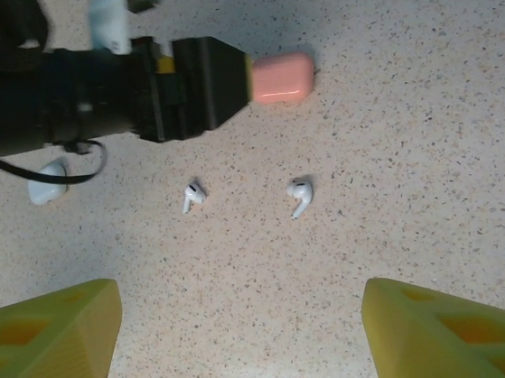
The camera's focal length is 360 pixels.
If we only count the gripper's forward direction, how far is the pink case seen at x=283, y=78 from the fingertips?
9.8 inches in the pointing direction.
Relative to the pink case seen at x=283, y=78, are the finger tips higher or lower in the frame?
The finger tips are lower in the frame.
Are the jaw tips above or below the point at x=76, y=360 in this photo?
In the photo, the jaw tips are above the point at x=76, y=360.
